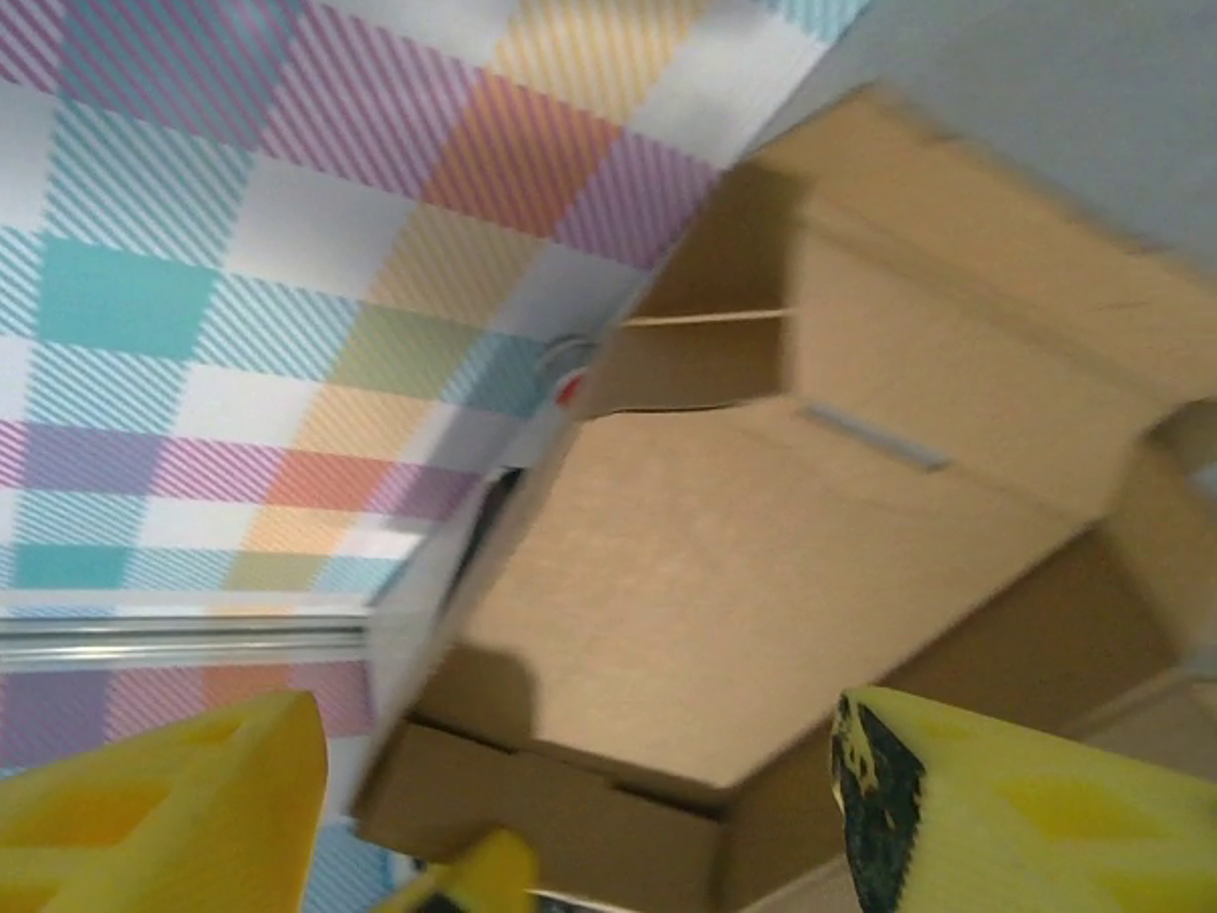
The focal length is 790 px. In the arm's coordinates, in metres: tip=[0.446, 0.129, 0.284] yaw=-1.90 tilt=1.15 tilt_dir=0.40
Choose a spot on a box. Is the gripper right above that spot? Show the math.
Box: pixel (875, 450)
Where the gripper would land: (1159, 695)
Offset right in the picture ≈ -0.031 m
Offset up in the picture ≈ 0.057 m
Picture right, in the arm's axes = (cos(yaw), sin(yaw)) = (cos(-1.90), sin(-1.90)) = (-0.323, -0.946)
Picture up, in the arm's axes = (-sin(yaw), cos(yaw)) = (0.946, -0.323)
Move = offset right × picture right + offset up × picture up = -0.031 × (-0.323, -0.946) + 0.057 × (0.946, -0.323) = (0.064, 0.011) m
New position = tip + move = (0.446, 0.129) + (0.064, 0.011) = (0.510, 0.140) m
Length of the move = √(0.064² + 0.011²) = 0.065 m
Lined up (within 0.02 m)? 0.065 ≥ 0.02, so no
